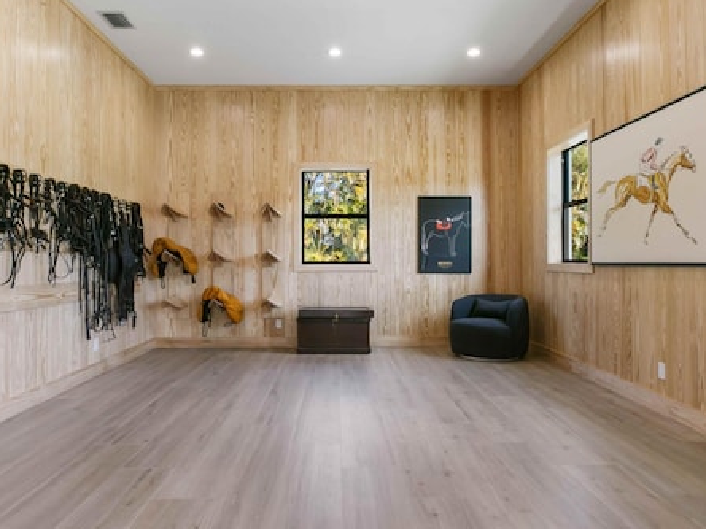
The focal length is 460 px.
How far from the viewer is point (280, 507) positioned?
83.5 inches

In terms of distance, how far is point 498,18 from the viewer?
4.53 metres

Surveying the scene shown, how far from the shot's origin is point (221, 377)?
459 centimetres

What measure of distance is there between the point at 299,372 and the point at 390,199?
110 inches

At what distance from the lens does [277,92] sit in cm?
629

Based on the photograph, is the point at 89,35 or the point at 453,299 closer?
the point at 89,35

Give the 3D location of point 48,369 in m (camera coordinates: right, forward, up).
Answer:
(-2.61, 3.83, -0.89)

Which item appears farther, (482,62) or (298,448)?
(482,62)

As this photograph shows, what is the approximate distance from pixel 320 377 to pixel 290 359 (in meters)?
0.93

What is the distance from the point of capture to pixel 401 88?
6.35 meters

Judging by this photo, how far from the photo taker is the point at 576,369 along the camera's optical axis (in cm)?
475

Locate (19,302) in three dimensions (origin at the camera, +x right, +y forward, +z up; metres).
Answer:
(-2.59, 3.47, -0.30)

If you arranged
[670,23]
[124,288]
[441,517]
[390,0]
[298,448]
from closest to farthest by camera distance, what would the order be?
[441,517] → [298,448] → [670,23] → [390,0] → [124,288]

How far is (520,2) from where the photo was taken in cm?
425

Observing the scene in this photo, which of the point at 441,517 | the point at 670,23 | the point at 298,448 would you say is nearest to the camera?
the point at 441,517

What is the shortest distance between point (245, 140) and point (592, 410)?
16.9ft

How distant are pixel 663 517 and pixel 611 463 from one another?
21.7 inches

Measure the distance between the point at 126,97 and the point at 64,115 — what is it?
1.42 meters

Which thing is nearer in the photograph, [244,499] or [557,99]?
[244,499]

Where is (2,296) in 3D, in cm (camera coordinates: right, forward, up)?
(-260, 330, -23)

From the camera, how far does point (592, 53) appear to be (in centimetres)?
448

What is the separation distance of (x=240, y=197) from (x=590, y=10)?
4.53m

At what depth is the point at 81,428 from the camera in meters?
3.13
